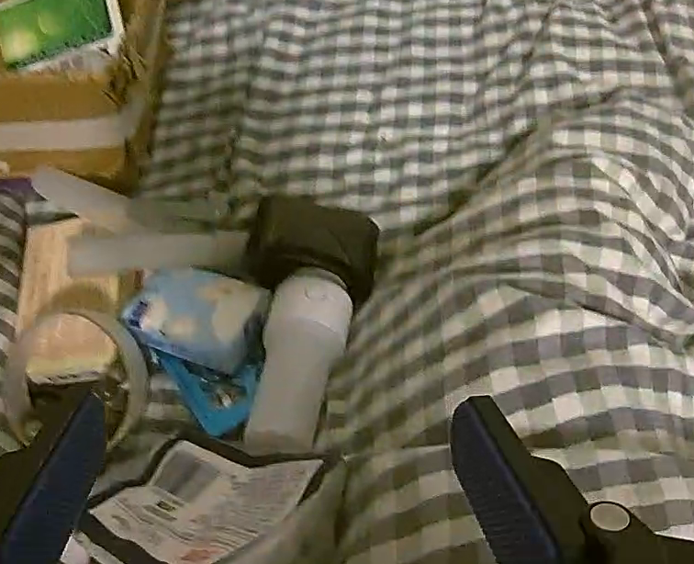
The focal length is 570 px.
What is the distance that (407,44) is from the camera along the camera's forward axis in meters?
0.40

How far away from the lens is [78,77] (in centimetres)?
24.3

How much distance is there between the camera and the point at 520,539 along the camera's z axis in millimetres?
83

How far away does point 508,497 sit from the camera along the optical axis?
0.290ft

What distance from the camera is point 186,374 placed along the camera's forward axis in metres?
0.29

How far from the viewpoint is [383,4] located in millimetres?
421

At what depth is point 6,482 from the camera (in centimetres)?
7.5

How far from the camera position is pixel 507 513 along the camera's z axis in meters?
0.09
